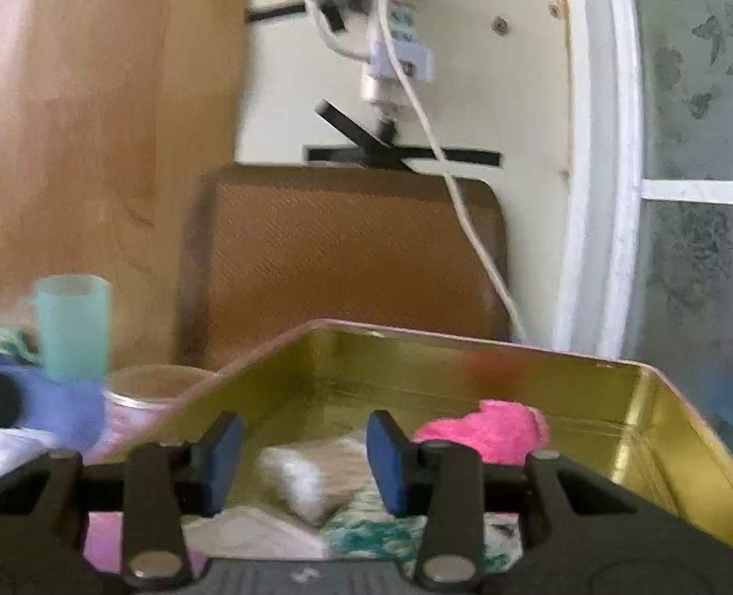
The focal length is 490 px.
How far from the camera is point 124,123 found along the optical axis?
1.599 ft

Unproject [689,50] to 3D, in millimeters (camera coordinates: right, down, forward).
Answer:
(358, -261, 404)

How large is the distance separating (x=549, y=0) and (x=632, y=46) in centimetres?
13.5

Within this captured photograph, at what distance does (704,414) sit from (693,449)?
194 mm

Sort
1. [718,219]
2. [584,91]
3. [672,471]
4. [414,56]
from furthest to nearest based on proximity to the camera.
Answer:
1. [584,91]
2. [414,56]
3. [718,219]
4. [672,471]

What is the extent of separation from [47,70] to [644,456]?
721 millimetres

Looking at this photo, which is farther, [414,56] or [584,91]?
[584,91]

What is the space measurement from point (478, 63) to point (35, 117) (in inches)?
21.19

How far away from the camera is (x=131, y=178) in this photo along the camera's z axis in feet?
1.65

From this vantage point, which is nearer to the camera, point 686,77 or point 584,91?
point 686,77

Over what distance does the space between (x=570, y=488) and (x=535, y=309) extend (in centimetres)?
55.4

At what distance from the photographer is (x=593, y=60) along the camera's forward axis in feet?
1.72

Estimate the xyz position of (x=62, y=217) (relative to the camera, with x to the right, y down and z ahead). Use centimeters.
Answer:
(-35.0, -9.6, 49.6)

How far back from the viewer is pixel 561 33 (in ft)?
1.83

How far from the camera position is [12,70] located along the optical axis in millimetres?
448

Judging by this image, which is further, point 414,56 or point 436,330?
point 436,330

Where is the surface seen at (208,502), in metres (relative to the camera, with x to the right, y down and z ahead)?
(-0.030, 0.040, 0.087)

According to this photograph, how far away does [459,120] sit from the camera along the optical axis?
0.56 m

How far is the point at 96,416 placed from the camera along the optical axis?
35.2cm

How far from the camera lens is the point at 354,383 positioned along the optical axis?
1.445 ft

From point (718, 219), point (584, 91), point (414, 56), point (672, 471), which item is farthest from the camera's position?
point (584, 91)

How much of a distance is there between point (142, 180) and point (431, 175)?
0.32 meters

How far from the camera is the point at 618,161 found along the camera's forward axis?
54.1cm
